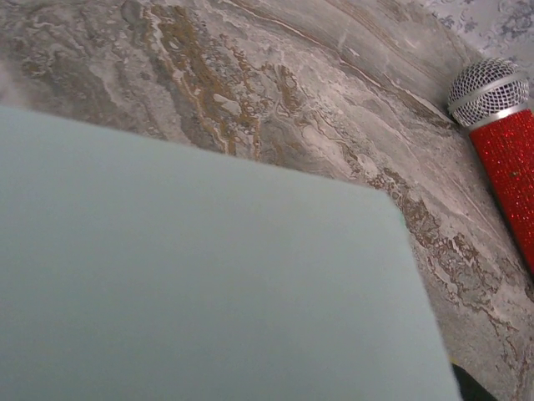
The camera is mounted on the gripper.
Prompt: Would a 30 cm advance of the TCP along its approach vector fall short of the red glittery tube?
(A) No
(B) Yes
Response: (A) No

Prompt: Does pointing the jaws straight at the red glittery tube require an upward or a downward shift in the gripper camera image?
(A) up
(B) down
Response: (A) up

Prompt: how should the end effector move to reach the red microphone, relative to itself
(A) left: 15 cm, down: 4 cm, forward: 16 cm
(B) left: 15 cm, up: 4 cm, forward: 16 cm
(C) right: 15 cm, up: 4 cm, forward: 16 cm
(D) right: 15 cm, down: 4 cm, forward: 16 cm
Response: (C) right: 15 cm, up: 4 cm, forward: 16 cm

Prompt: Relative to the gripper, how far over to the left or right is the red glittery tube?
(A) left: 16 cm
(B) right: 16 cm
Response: (B) right: 16 cm

